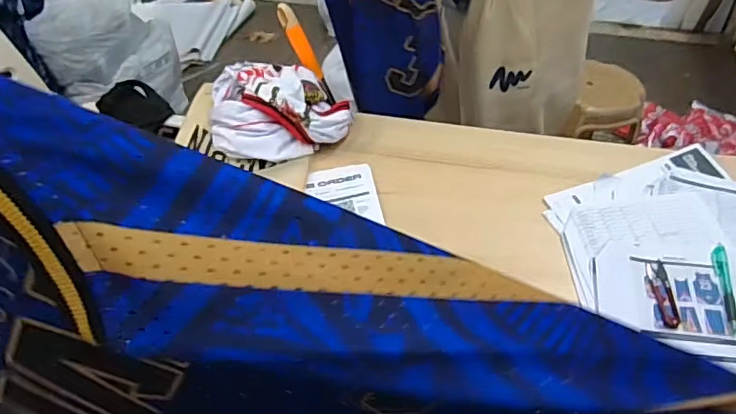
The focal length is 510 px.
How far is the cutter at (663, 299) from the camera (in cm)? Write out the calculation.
Opposite edges: (651, 261), (672, 329)
Actual size across the view ≈ 9.1 cm
Size in pixels = sqrt((672 - 651)^2 + (329 - 261)^2) = 71 px
Distance from the camera = focal length * actual size / size in pixels = 510 * 9.1 / 71 = 65.4 cm
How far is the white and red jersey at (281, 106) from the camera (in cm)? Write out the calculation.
Opposite edges: (210, 114), (353, 114)
Actual size across the view ≈ 24.1 cm
Size in pixels = 353 - 210 = 143 px
Distance from the camera = focal length * actual size / size in pixels = 510 * 24.1 / 143 = 86.0 cm
